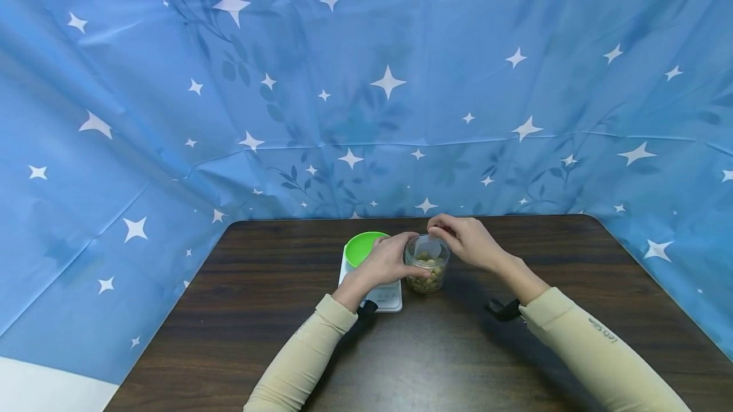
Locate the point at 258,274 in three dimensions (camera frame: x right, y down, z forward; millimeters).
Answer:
(-248, 181, 643)

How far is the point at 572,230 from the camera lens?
67.3 centimetres

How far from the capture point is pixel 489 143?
58.1 centimetres

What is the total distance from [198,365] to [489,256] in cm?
55.3

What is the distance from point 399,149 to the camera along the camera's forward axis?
0.609 meters

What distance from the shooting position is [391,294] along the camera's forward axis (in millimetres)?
552

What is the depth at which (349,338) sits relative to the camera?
0.499m

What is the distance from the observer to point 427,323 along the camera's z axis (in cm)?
51.0

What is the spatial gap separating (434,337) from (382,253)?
19.5 centimetres

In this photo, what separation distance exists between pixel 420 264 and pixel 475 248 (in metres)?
0.142

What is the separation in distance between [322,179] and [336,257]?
226 millimetres

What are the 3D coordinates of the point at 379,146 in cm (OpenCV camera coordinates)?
(3.9, -15.2, 61.3)

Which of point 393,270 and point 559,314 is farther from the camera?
point 393,270

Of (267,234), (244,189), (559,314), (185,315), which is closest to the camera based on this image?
(559,314)

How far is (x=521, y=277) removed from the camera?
399mm

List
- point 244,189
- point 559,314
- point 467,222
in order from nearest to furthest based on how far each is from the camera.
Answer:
point 559,314, point 467,222, point 244,189

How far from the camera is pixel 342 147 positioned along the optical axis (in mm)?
624

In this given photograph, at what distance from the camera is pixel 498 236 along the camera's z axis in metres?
0.690

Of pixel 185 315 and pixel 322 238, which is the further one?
pixel 322 238

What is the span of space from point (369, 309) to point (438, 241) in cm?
19.1

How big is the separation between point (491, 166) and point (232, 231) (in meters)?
0.730

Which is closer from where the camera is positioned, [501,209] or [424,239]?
[424,239]

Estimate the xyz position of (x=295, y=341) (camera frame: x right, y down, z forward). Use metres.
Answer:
(-0.100, 0.226, 0.404)
